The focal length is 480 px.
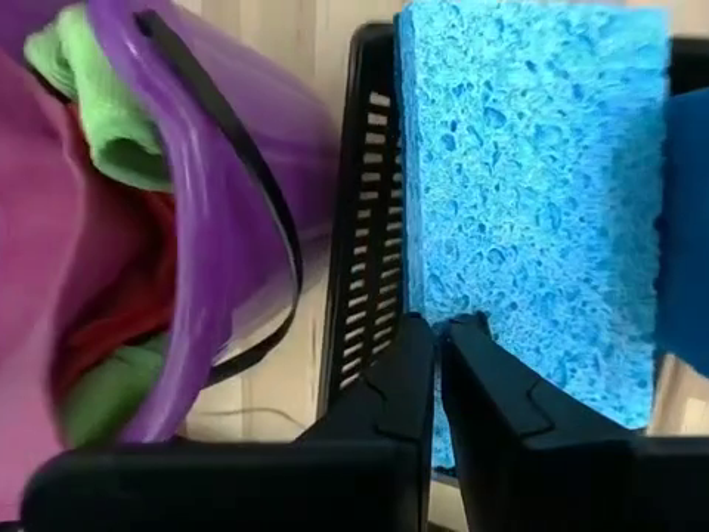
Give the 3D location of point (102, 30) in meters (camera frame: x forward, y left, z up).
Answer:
(0.095, 0.048, 0.045)

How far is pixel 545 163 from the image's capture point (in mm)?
107

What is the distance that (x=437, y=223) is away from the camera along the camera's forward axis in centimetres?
10.6

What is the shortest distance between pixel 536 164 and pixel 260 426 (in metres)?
0.233

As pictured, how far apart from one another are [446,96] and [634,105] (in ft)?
0.149

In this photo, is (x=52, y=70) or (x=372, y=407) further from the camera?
(x=52, y=70)

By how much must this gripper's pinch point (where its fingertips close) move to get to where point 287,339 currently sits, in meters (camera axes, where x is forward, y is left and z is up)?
(0.159, 0.057, -0.022)

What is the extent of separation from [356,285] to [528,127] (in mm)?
101

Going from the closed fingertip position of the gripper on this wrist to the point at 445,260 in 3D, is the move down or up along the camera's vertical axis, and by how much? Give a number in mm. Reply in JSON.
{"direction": "up", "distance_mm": 19}

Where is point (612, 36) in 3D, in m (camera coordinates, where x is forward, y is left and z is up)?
(0.105, -0.060, 0.053)

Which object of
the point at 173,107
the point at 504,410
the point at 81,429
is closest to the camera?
the point at 504,410

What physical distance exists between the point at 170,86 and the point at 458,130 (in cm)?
6.0

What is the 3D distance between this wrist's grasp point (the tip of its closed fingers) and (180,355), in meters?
0.059

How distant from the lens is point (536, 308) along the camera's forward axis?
0.110 m

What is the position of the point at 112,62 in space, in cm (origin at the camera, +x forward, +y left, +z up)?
(9.7, 4.6, 3.9)

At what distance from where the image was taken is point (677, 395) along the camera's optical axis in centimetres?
18.1

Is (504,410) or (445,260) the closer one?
(504,410)

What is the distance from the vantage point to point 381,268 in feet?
0.651

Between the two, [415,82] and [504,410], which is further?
[415,82]

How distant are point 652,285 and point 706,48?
67 millimetres

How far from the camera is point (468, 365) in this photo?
0.080 m

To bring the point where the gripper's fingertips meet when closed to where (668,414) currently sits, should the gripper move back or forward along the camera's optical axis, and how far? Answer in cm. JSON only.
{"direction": "forward", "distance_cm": 7.5}

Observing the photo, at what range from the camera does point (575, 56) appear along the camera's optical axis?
4.13 inches

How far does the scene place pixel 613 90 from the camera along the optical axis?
106 millimetres

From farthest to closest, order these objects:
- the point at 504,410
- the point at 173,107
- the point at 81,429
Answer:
the point at 81,429
the point at 173,107
the point at 504,410

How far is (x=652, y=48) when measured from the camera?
10.6cm

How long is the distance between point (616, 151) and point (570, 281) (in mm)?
33
